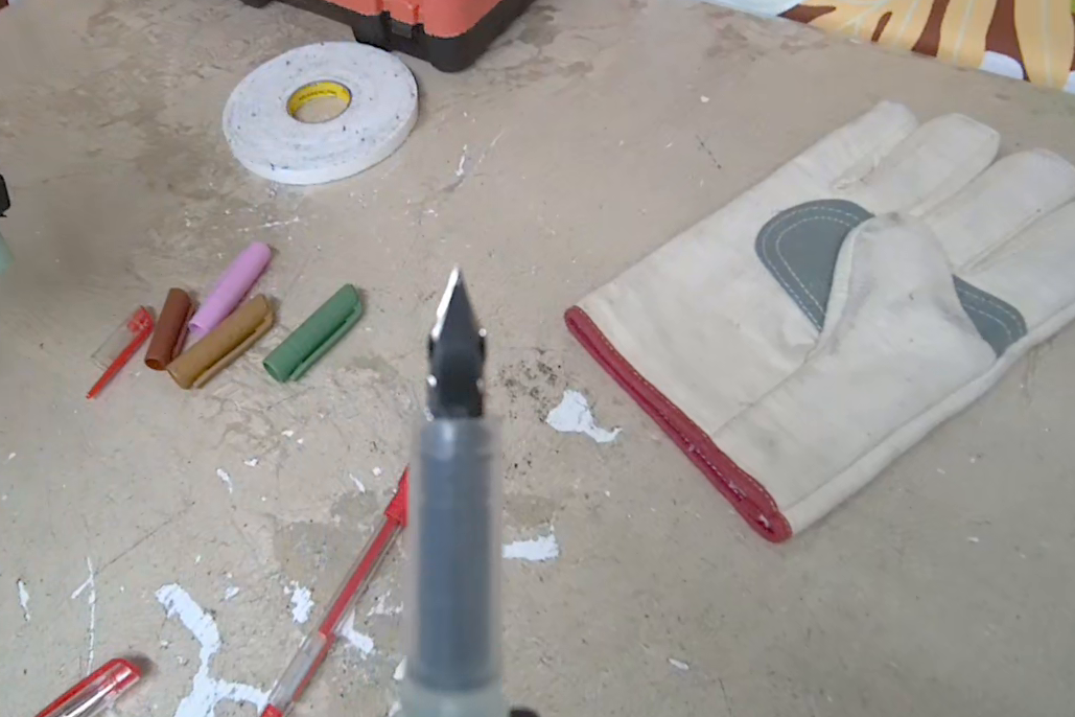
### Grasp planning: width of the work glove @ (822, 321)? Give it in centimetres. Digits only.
13.7

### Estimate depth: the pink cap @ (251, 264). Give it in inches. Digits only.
14.3

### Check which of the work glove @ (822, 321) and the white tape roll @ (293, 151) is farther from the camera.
white tape roll

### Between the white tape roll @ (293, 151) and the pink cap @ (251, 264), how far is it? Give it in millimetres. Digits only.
85

